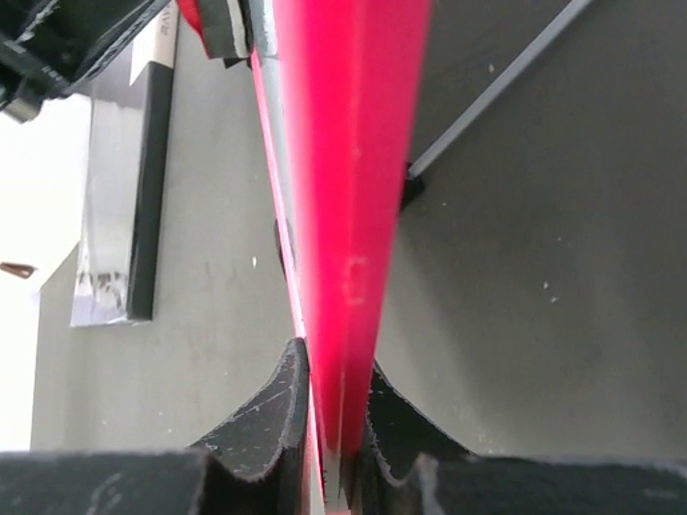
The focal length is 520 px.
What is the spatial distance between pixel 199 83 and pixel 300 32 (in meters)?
0.389

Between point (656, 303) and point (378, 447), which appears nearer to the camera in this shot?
point (378, 447)

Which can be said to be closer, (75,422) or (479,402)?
(479,402)

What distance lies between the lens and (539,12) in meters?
0.179

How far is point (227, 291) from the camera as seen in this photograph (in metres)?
0.325

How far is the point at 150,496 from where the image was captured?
0.106ft

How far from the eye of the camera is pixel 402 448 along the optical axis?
2.97 inches

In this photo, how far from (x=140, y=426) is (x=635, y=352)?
374 mm

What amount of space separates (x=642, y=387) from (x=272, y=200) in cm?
21.0

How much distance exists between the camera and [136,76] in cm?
47.0

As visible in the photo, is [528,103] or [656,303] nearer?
[656,303]

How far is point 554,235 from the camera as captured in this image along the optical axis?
0.163 m

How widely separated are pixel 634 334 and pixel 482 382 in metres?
0.052

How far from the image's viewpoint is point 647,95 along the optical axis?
0.147 meters

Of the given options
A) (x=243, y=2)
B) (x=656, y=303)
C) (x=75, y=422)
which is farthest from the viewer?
(x=75, y=422)

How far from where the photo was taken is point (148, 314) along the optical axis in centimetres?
41.3

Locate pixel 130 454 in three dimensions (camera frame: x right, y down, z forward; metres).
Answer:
(-0.014, 0.013, 0.035)

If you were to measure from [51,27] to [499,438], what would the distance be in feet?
0.698

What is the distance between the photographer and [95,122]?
60.9cm

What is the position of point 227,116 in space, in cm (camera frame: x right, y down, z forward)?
(-7.8, -9.4, 35.6)

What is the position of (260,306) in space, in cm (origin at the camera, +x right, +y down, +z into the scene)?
(-4.6, 2.7, 29.2)

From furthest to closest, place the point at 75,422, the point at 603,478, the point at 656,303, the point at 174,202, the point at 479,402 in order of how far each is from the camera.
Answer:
1. the point at 75,422
2. the point at 174,202
3. the point at 479,402
4. the point at 656,303
5. the point at 603,478

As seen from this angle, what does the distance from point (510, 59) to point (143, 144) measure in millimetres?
332
